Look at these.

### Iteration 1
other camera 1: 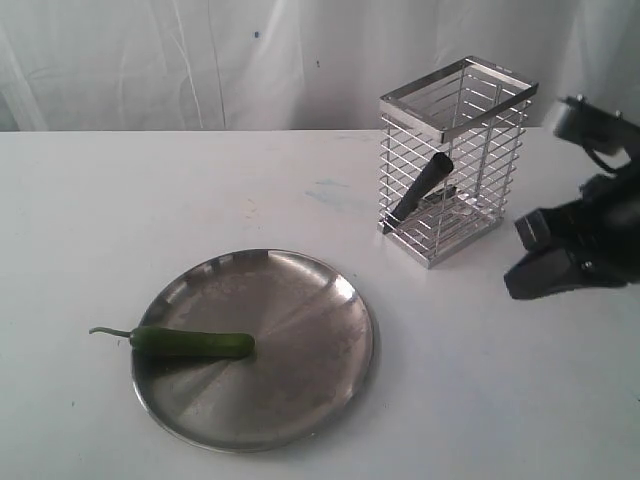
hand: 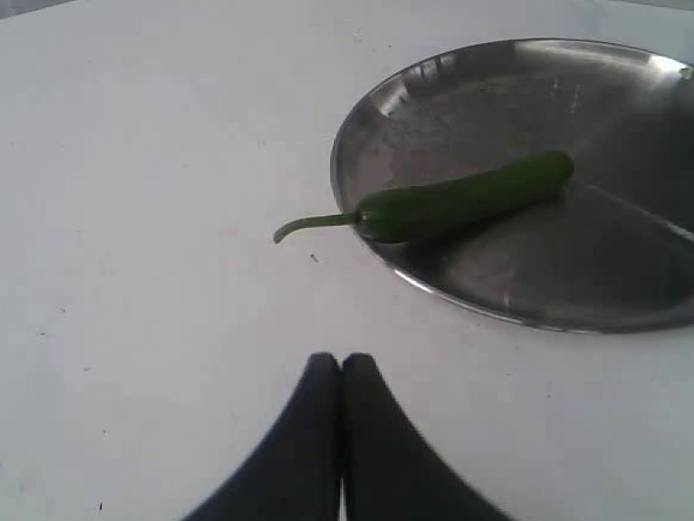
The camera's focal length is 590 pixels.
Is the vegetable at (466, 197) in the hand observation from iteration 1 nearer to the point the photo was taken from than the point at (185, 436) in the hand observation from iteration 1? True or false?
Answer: false

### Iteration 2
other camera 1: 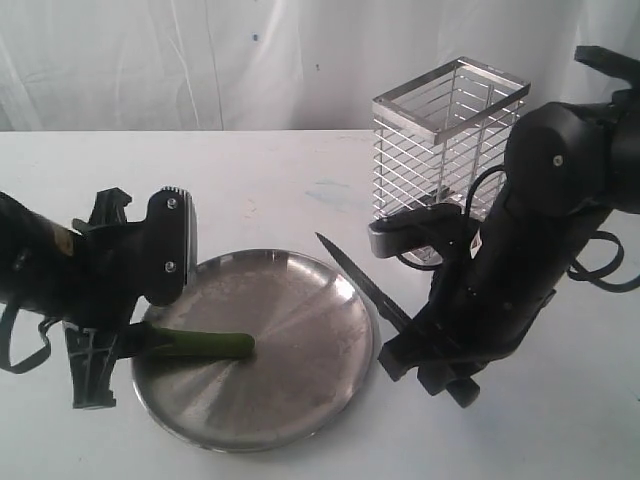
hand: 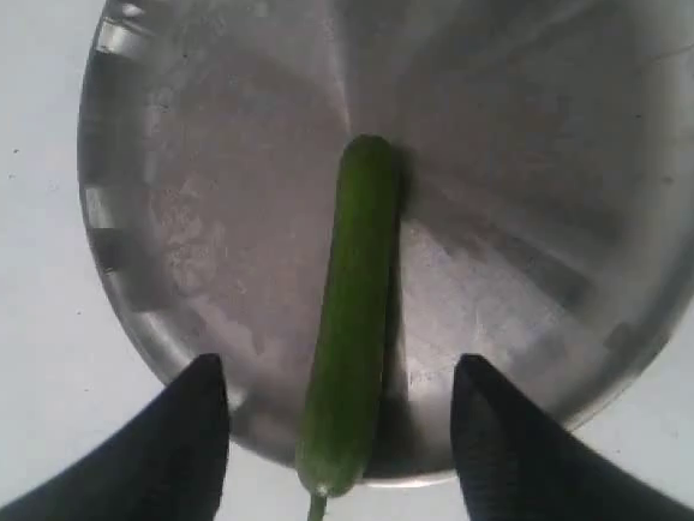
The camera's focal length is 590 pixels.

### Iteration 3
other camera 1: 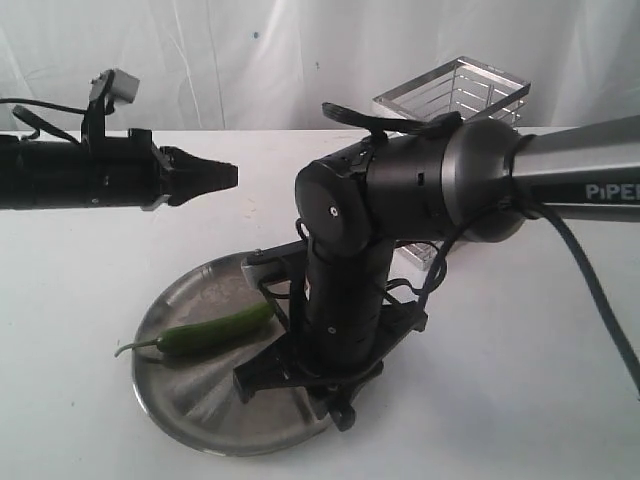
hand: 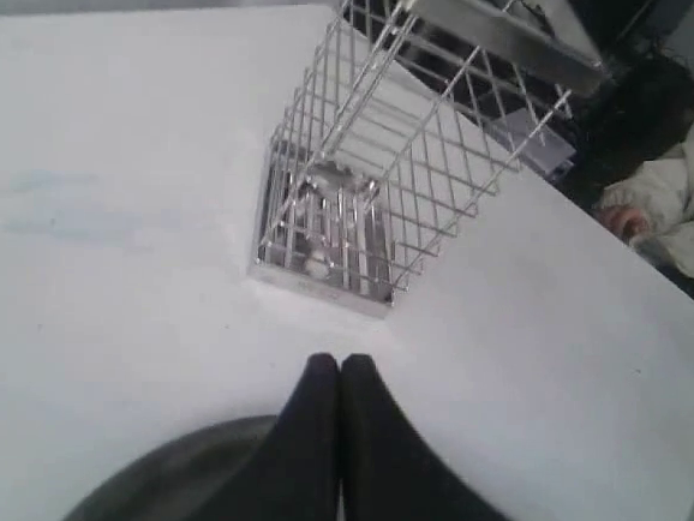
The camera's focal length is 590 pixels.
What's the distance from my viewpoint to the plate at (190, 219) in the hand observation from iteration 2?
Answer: 26.2 cm
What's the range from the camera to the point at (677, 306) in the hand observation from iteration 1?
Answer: 26.8 cm
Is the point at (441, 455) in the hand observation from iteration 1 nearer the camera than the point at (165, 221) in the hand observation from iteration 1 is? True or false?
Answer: true
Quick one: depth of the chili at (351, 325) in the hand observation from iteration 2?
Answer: 20.9 cm
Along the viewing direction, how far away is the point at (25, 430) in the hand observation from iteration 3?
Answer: 26.0 cm
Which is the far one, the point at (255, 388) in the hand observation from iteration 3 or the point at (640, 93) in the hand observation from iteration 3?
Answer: the point at (640, 93) in the hand observation from iteration 3
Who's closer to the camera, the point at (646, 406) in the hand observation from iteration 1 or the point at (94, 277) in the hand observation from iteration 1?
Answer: the point at (646, 406) in the hand observation from iteration 1
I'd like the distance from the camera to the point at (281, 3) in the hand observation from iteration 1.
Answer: 59.0 cm
